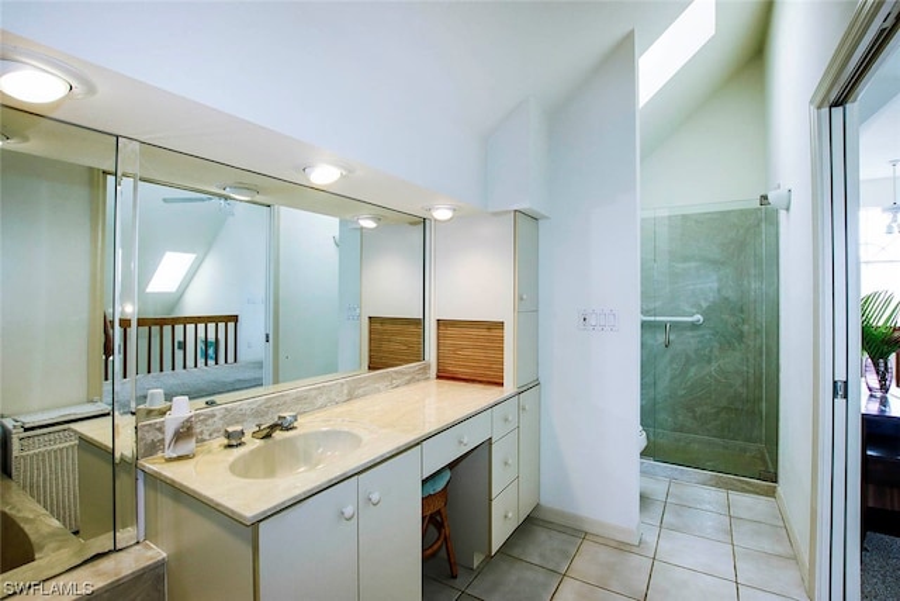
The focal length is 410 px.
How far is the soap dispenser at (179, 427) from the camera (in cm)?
130.3
